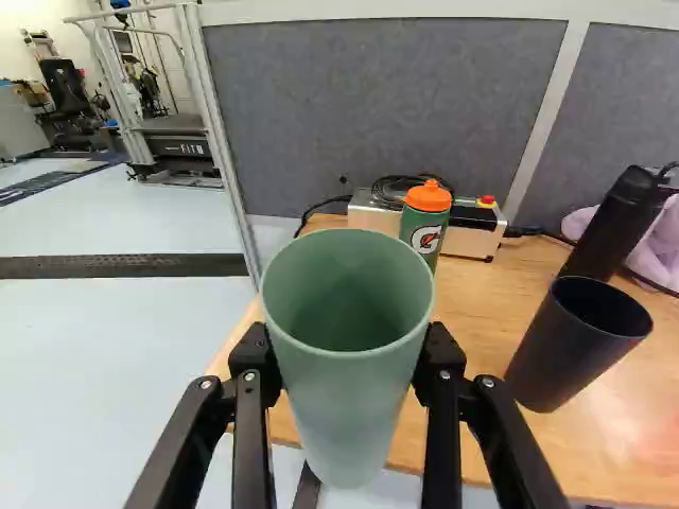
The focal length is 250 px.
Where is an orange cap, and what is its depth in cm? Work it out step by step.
Location: (430, 196)
Opposite edges: (406, 195), (451, 195)
Size in the image = 451 - 406 = 45 px
Real size ≈ 6.6 cm
Depth = focal length · real size / size in the image = 250 · 6.6 / 45 = 36.7 cm
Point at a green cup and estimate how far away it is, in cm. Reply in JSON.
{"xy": [347, 292], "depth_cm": 16.2}
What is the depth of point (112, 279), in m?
1.583
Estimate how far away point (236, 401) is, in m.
0.113
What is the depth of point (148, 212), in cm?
234.8
